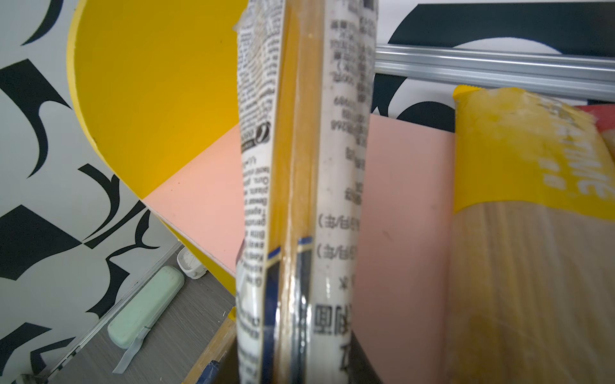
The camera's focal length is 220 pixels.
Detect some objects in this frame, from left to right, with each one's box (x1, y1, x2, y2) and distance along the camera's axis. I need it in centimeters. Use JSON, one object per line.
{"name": "yellow round board", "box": [67, 0, 247, 293], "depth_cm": 16.3}
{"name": "white plastic object", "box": [107, 266, 184, 373], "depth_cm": 47.3}
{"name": "white plastic object", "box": [177, 247, 208, 279], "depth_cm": 56.3}

